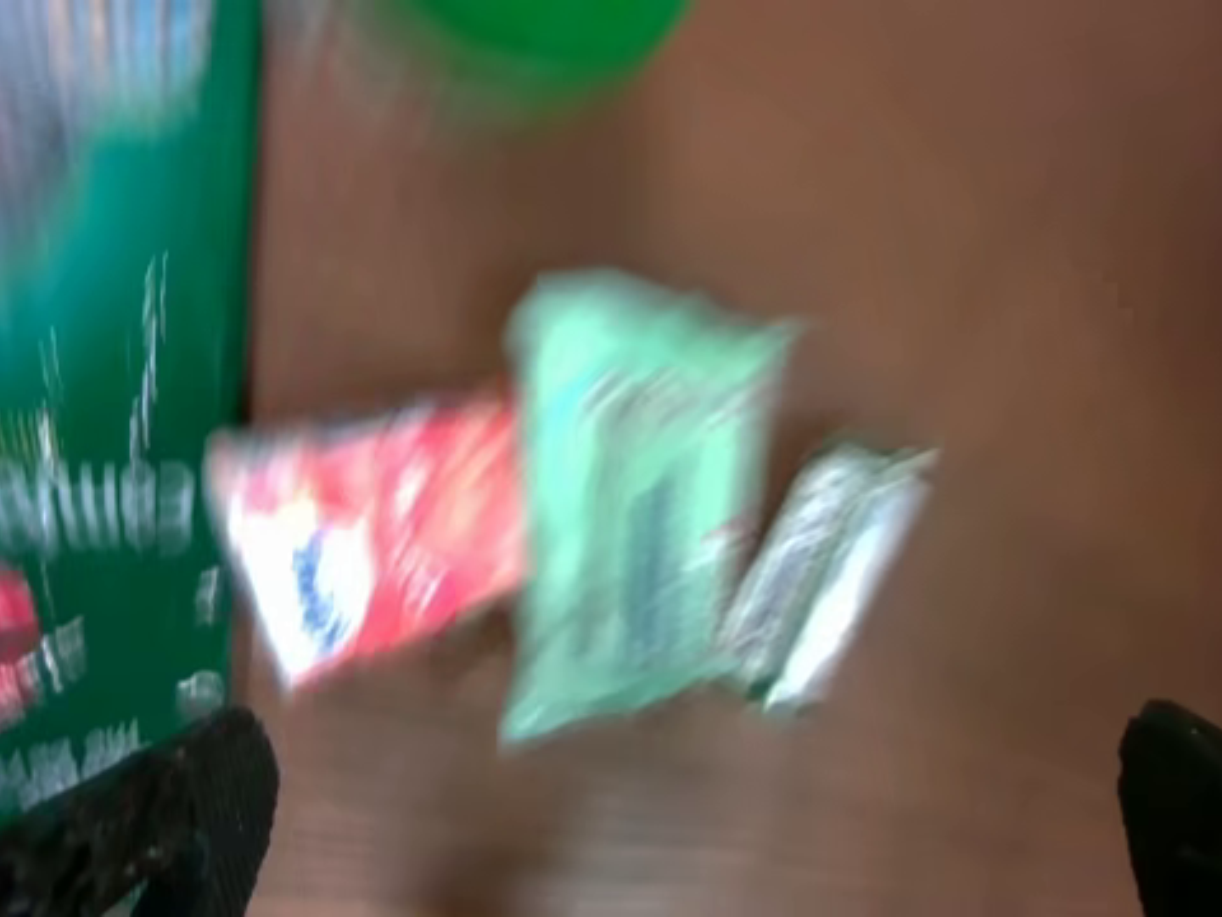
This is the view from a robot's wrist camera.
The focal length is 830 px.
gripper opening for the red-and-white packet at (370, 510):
6.8 cm
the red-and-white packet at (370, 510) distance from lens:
20.2 cm
